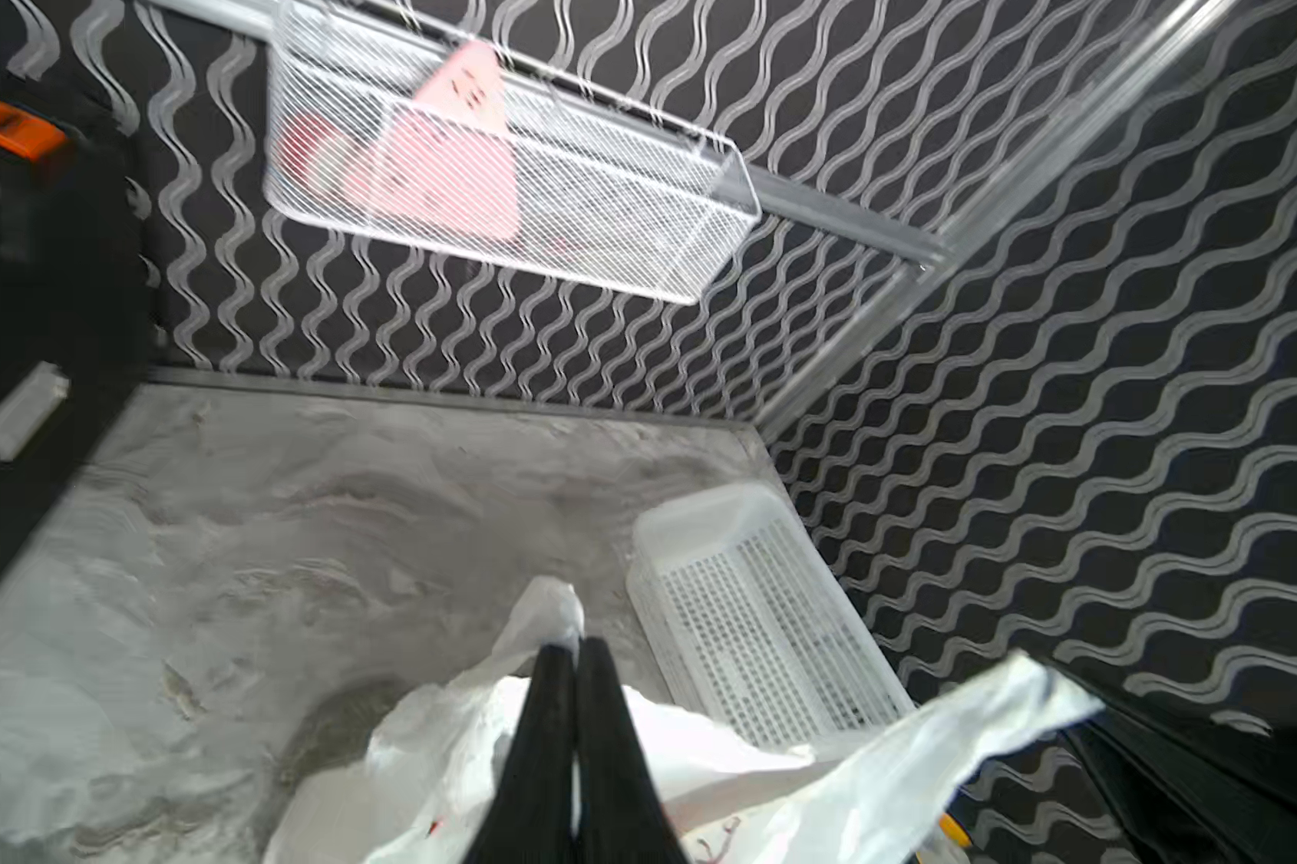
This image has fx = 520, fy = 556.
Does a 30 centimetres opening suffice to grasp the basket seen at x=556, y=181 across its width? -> Yes.
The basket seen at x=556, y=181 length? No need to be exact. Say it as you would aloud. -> Thirty-seven centimetres.
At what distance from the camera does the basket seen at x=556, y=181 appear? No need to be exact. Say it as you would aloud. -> Thirty-nine centimetres.
